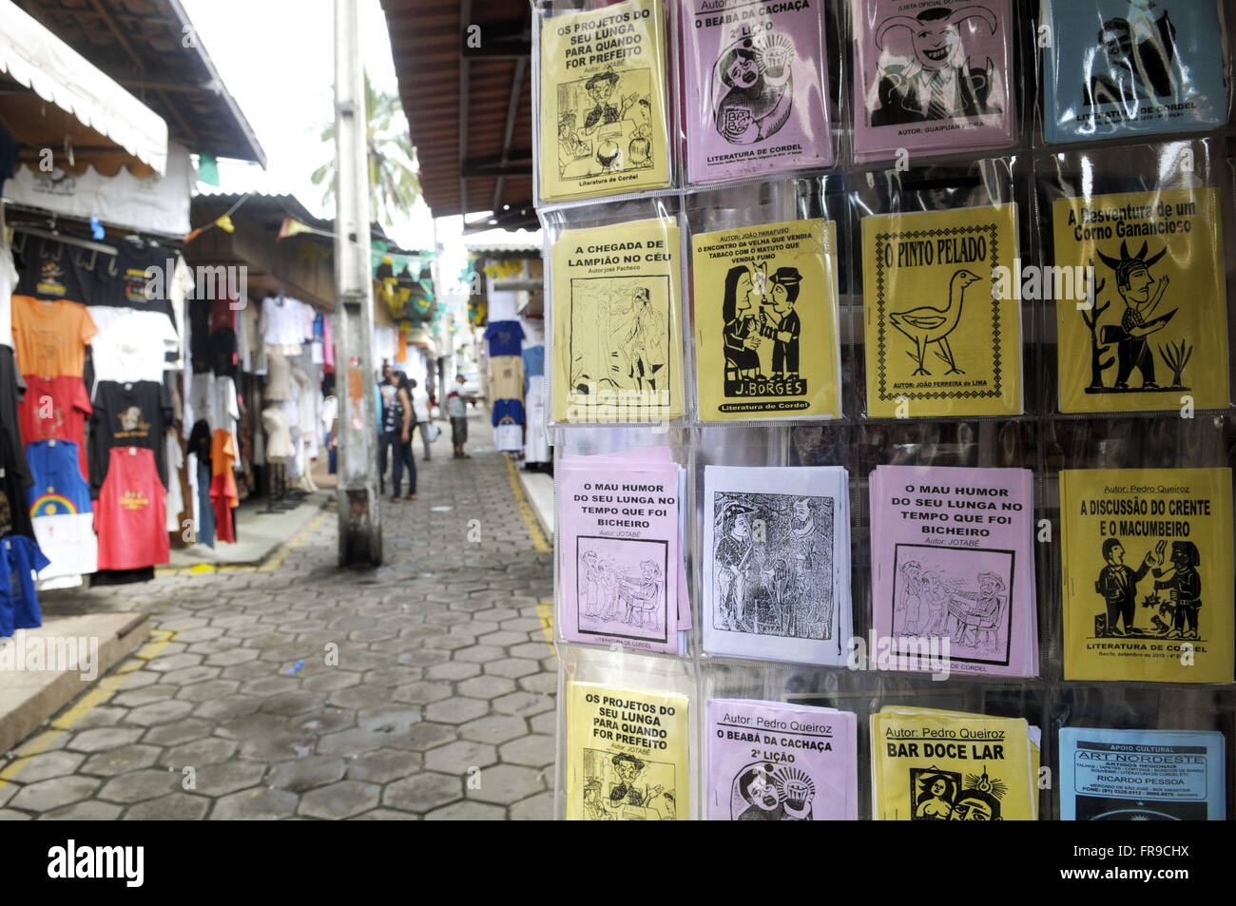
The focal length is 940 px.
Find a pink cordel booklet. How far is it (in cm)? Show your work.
Position in the image: (955, 568)
Opposite edges: (930, 469), (984, 674)
Size in pixels = √((984 − 930)² + (674 − 469)²) = 212 px
True size ≈ 15.8 cm
Depth = focal length × true size ÷ size in pixels = 940 × 15.8 ÷ 212 = 70.1 cm
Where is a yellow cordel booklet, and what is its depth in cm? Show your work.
Position in the image: (1140, 300)
Opposite edges: (1137, 194), (1145, 409)
Size in pixels = √((1145 − 1137)² + (409 − 194)²) = 215 px
True size ≈ 15.5 cm
Depth = focal length × true size ÷ size in pixels = 940 × 15.5 ÷ 215 = 67.8 cm
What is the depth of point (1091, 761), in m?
0.70
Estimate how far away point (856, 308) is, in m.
0.72
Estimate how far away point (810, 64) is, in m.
0.72
